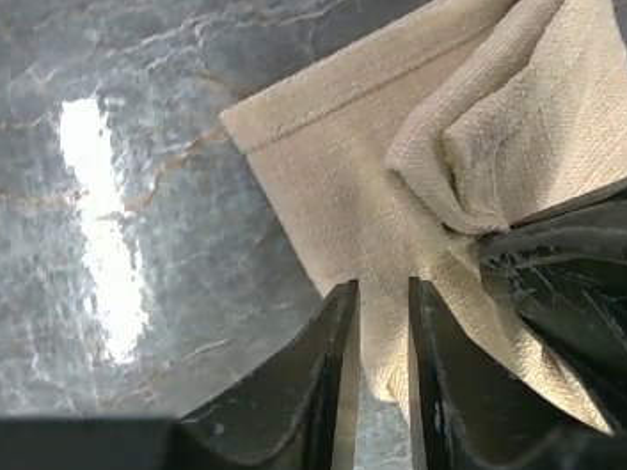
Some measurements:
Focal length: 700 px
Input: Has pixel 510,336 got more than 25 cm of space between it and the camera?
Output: no
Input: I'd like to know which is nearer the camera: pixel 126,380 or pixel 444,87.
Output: pixel 444,87
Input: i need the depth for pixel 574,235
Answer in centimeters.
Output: 9.5 cm
